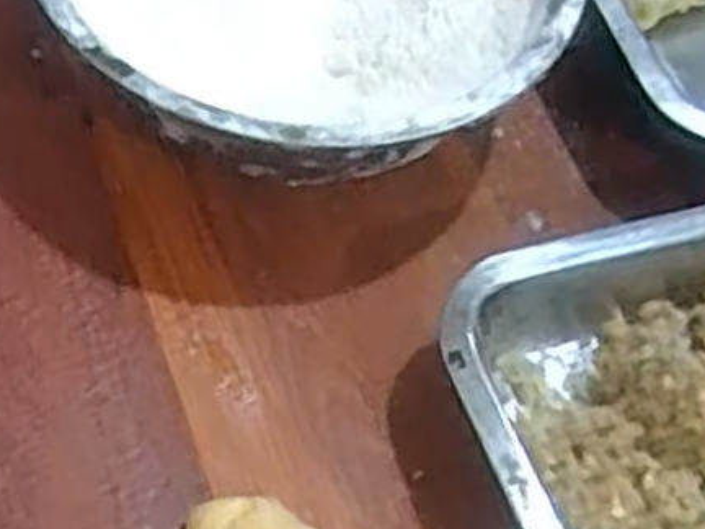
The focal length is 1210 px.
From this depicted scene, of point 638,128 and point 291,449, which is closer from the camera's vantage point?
point 291,449

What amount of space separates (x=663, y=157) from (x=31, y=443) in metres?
0.308

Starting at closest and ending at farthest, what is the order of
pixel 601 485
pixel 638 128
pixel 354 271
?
pixel 601 485
pixel 354 271
pixel 638 128

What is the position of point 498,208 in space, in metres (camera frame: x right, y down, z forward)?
(0.061, -0.024, 0.522)

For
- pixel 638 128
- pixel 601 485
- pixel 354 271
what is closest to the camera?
pixel 601 485

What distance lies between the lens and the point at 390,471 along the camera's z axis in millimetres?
452

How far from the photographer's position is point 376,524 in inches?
17.39

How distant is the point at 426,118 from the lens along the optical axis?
1.429ft

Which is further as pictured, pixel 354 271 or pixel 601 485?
pixel 354 271

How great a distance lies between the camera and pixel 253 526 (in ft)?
1.348

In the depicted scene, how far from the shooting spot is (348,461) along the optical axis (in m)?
0.453

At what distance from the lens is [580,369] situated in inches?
18.92

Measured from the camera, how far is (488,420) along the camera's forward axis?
0.418 m

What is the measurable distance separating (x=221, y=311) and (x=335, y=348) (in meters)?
0.048

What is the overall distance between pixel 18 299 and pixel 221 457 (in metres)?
0.102

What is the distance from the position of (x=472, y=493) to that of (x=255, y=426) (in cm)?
8.3

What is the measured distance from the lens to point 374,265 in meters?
0.500

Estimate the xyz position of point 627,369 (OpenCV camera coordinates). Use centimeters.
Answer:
(9.9, 3.8, 45.5)

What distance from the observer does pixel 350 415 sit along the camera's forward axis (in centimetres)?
46.0

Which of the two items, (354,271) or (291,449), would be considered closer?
(291,449)

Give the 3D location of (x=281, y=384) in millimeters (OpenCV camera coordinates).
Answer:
(-27, 46, 465)

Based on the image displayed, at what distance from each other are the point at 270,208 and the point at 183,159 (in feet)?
0.144
